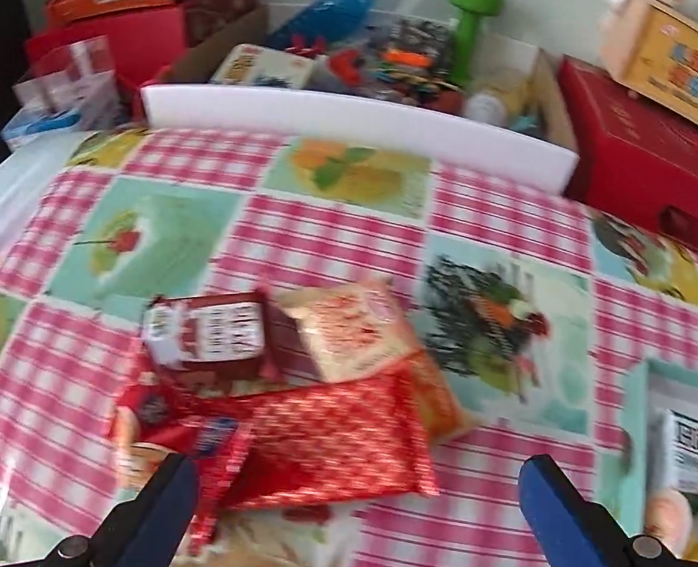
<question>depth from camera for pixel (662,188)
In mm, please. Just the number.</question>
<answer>347</answer>
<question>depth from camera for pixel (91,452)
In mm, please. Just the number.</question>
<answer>186</answer>
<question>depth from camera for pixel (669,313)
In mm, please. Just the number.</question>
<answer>256</answer>
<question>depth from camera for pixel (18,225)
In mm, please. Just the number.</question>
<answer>287</answer>
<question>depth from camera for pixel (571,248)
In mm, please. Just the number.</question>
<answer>285</answer>
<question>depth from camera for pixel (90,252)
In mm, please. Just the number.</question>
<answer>267</answer>
